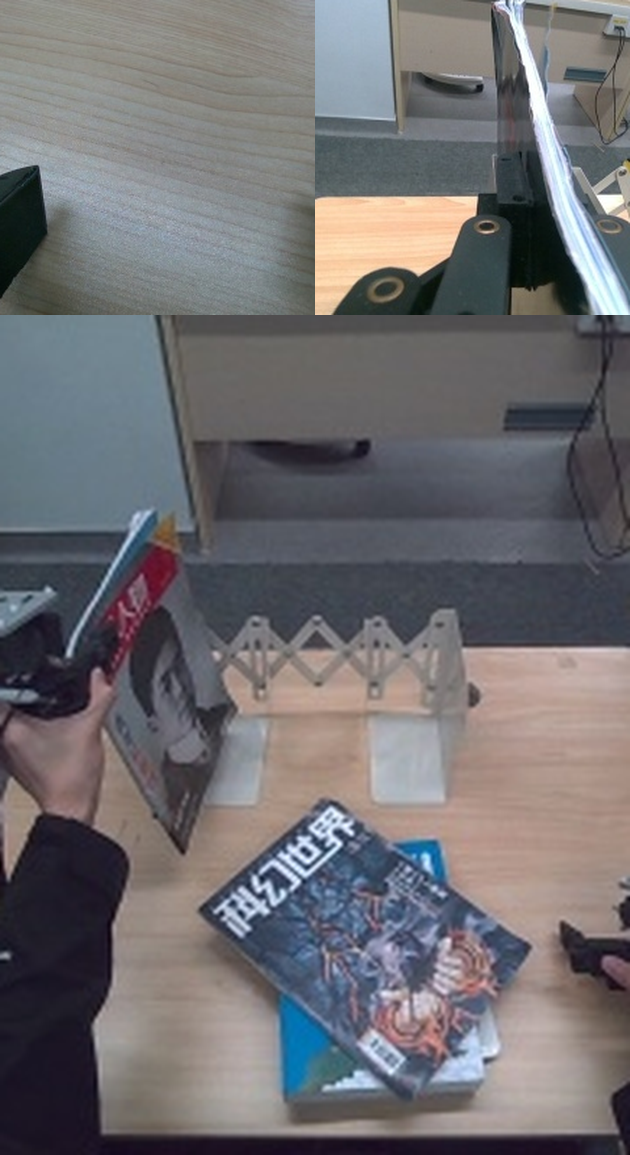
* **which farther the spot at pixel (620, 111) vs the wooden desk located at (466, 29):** The spot at pixel (620, 111).
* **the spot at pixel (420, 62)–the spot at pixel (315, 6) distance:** 0.44 meters.
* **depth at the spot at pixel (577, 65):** 1.49 meters.
